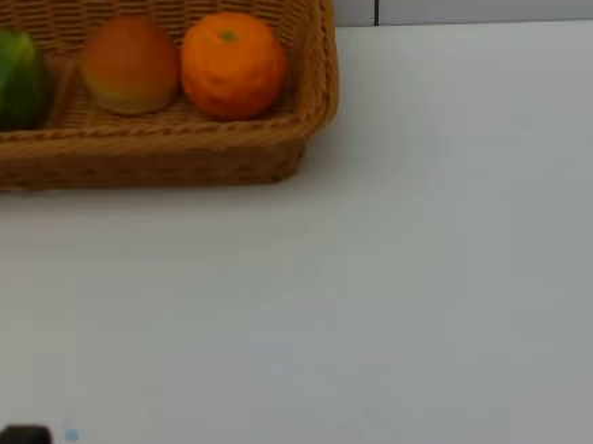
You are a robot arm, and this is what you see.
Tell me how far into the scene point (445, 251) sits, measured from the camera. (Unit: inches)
20.0 in.
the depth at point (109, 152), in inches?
19.6 in.
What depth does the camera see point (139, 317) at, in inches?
19.1 in.
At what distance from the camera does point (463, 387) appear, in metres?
0.437 m.
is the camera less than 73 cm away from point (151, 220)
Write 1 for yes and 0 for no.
1
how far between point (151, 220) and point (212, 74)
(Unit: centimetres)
10.6 cm.
